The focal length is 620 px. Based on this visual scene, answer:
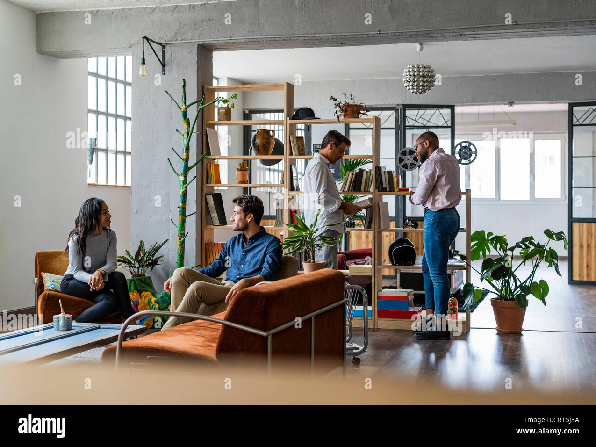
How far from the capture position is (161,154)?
18.9 ft

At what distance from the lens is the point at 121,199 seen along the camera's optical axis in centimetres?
765

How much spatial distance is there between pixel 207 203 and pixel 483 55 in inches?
186

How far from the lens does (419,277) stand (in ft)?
25.1

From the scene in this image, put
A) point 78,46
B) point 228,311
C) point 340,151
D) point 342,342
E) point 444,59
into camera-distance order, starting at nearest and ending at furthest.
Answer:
point 228,311, point 342,342, point 340,151, point 78,46, point 444,59

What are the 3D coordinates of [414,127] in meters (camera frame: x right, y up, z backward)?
(1.87, 1.54, -9.96)

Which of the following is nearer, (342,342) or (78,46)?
(342,342)

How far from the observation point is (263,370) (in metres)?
2.36

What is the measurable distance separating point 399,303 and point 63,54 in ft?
13.4

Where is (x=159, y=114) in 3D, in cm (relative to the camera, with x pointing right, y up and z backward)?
(-129, 102, -578)

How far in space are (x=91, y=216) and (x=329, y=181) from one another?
188 centimetres

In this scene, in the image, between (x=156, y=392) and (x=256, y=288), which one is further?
(x=256, y=288)

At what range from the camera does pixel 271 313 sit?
2.35m

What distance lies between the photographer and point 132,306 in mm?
5287

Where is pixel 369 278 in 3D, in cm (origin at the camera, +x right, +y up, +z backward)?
(75, -58, -645)

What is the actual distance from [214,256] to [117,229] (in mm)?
2174

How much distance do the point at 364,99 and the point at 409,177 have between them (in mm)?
1451

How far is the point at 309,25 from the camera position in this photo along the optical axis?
17.6 feet

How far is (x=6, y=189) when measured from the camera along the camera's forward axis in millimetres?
5819

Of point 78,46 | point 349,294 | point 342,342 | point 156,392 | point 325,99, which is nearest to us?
point 156,392

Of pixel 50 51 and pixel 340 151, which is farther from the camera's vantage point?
pixel 50 51

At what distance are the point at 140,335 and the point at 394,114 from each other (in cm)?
640

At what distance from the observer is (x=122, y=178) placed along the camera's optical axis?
795 cm
